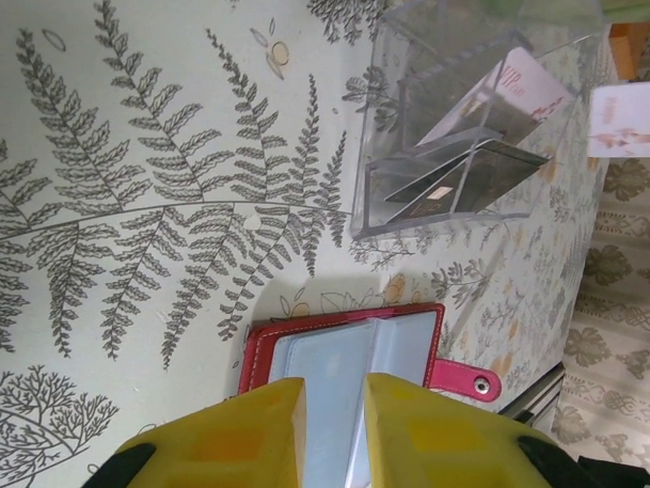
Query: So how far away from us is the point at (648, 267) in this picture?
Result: Around 0.629 metres.
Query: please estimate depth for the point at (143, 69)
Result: Around 0.109 metres.
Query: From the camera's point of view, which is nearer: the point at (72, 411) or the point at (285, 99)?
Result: The point at (72, 411).
